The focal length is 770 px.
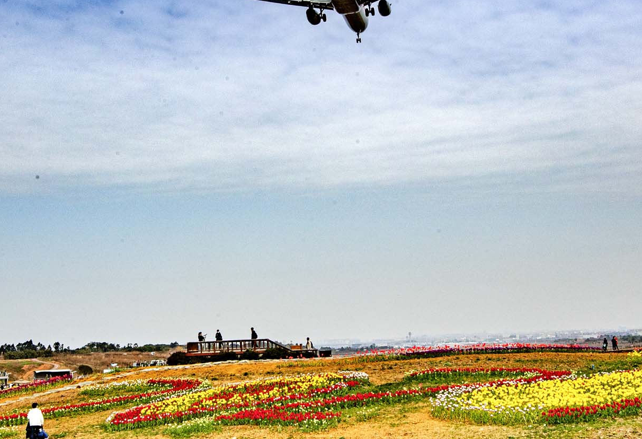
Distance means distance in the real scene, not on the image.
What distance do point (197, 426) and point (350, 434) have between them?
5.38m

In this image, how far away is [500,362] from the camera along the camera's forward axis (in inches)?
1328

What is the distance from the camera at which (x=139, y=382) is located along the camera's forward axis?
122ft

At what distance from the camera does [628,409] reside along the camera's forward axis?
19.7 m

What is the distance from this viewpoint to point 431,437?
19.4 m

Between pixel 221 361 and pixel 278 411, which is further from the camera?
pixel 221 361

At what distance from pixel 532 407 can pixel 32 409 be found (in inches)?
603

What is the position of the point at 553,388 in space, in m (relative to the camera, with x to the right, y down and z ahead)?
(6.71, 4.93, 23.13)

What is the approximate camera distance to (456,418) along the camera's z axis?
21.4m

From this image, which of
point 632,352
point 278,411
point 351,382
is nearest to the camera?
point 278,411

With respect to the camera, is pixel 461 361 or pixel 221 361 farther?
pixel 221 361

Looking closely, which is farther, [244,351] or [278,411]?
[244,351]

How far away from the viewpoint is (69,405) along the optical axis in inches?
1254

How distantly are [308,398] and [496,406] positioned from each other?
7.67 m

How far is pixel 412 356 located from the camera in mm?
39705

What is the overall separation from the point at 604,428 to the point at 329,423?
7489mm

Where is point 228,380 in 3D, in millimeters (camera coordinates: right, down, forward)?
(-4324, 7500, 35421)

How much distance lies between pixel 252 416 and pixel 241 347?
970 inches

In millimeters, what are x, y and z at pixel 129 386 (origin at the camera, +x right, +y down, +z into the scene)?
(-9122, 7964, 35855)

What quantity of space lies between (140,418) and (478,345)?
2525 centimetres

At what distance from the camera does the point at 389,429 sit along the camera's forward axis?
817 inches

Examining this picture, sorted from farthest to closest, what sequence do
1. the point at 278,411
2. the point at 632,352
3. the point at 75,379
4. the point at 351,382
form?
the point at 75,379 → the point at 632,352 → the point at 351,382 → the point at 278,411

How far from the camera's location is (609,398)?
2055cm
